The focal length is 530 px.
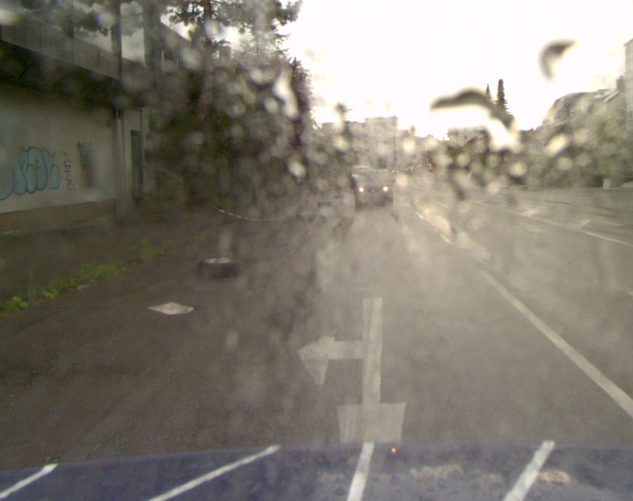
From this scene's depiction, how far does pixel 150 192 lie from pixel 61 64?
7695 mm

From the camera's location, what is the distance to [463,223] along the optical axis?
51.6 feet

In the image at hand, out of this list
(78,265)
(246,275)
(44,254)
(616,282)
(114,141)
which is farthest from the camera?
(114,141)

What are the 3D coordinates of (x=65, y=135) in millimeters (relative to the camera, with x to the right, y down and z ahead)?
(-6665, -3187, 14866)

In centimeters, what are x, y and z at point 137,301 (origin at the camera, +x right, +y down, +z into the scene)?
(-228, 61, 742)

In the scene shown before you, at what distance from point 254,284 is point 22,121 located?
8638 millimetres

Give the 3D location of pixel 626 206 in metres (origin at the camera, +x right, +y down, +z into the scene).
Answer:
(11.78, -1.65, 18.92)

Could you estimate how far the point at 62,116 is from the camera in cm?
1470

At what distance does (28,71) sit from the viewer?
37.6ft

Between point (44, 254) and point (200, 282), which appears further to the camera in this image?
point (44, 254)

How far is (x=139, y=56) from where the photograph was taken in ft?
57.3

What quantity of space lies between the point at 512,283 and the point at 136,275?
6057 millimetres

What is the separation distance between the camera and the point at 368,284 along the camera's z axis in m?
7.99

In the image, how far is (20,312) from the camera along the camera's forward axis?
6706 mm

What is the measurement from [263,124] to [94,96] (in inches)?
360

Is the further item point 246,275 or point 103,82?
point 103,82

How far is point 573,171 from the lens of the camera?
4333cm

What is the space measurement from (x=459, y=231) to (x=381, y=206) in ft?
36.5

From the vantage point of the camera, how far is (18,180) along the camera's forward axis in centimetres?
1314

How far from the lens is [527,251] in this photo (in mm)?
9998

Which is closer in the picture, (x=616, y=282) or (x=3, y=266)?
(x=616, y=282)

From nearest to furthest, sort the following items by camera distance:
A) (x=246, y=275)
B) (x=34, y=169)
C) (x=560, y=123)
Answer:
(x=246, y=275) → (x=34, y=169) → (x=560, y=123)

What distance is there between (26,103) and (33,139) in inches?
34.8
